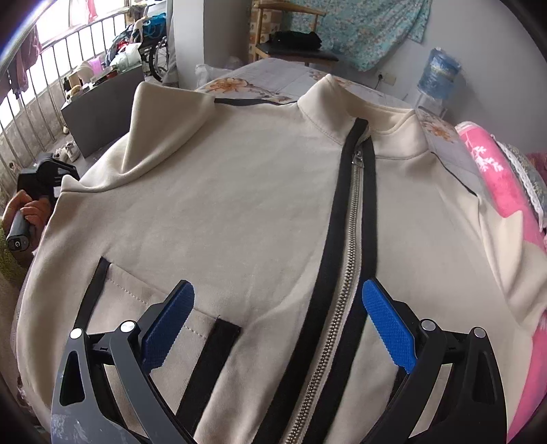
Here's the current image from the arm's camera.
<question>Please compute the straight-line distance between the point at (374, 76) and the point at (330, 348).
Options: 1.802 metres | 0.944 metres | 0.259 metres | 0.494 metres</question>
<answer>1.802 metres</answer>
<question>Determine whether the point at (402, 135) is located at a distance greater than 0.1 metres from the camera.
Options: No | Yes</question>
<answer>Yes</answer>
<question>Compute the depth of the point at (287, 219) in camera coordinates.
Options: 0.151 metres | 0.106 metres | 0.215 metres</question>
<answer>0.151 metres</answer>
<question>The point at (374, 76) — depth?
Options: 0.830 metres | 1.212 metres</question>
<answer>1.212 metres</answer>
